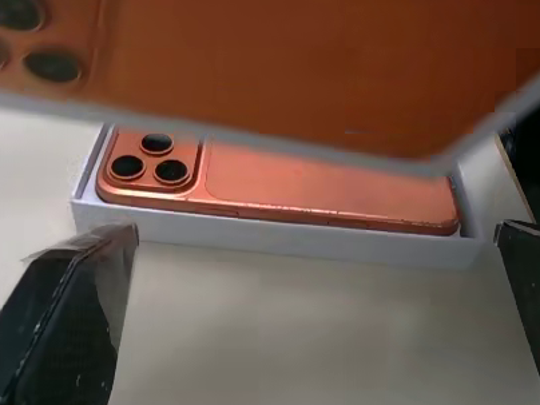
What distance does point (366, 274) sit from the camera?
22.3 cm

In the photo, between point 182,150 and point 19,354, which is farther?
point 182,150

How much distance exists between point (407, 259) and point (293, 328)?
0.059 metres

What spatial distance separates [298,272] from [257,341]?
0.121 ft

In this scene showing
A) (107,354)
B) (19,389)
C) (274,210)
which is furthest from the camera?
(274,210)

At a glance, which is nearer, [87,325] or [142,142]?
[87,325]

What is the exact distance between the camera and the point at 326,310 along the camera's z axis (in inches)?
8.27

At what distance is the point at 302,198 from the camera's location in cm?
21.9

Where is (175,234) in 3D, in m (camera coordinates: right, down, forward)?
(-0.040, 0.014, 0.223)

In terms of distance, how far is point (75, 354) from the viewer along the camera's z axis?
2.73 inches

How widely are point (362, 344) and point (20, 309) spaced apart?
157mm

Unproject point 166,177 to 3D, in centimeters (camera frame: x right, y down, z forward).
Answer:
(-4.3, -1.1, 22.2)

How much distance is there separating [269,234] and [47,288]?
0.153m

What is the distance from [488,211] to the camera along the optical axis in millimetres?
260

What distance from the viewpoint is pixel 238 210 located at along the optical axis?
21.6 centimetres

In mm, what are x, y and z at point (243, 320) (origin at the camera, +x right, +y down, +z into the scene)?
(-10, 45, 203)

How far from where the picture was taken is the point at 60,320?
0.214ft

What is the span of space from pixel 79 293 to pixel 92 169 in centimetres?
17.9

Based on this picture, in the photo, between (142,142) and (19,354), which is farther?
(142,142)

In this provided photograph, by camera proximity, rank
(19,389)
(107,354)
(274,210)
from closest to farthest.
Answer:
(19,389) → (107,354) → (274,210)

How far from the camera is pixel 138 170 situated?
223mm

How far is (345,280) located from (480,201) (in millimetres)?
91

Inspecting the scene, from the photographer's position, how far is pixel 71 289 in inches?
2.71
